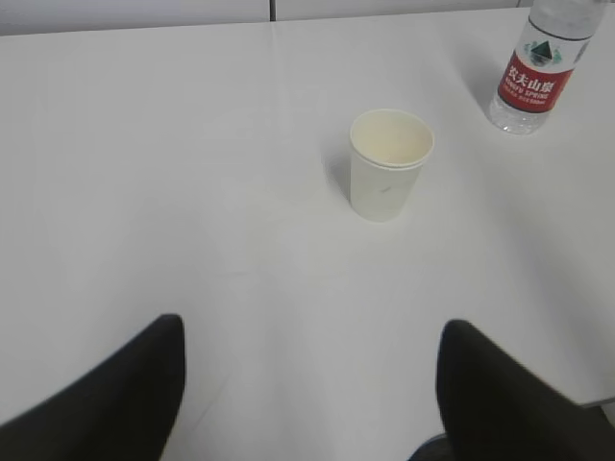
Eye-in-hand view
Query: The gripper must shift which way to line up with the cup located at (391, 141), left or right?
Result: right
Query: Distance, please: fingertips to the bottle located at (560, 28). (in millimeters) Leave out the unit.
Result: 434
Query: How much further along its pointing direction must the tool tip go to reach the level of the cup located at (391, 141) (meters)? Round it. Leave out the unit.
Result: 0.32
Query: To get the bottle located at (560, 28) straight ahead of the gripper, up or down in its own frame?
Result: up
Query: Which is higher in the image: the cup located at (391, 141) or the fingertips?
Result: the cup located at (391, 141)
